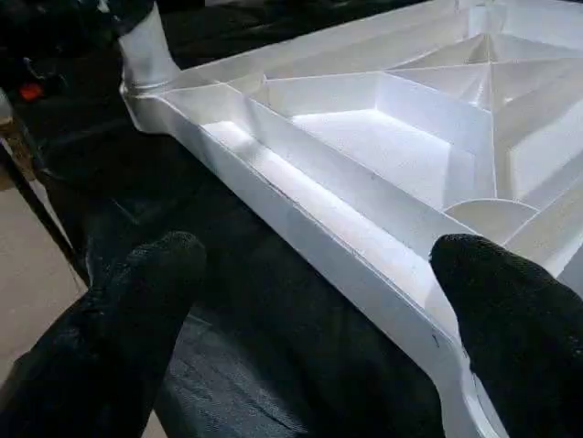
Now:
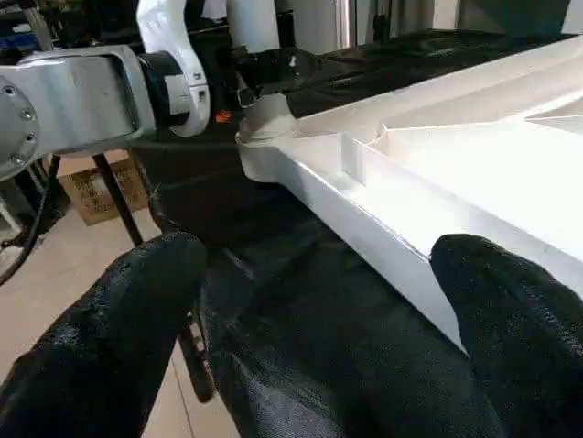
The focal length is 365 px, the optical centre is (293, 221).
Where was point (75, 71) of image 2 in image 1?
out of view
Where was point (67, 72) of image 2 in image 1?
out of view
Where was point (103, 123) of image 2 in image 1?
out of view
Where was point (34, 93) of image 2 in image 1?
out of view
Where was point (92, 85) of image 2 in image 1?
out of view
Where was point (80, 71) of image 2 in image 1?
out of view
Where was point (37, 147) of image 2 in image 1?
out of view
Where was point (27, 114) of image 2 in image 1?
out of view
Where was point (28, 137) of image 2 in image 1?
out of view
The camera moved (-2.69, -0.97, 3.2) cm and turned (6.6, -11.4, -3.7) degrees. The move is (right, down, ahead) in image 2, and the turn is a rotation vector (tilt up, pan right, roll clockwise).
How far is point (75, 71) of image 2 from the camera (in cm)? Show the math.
In image 1: out of view, so can't triangulate
Estimated depth ≈ 18.1 cm
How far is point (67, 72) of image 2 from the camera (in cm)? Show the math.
In image 1: out of view, so can't triangulate
Estimated depth ≈ 17.9 cm
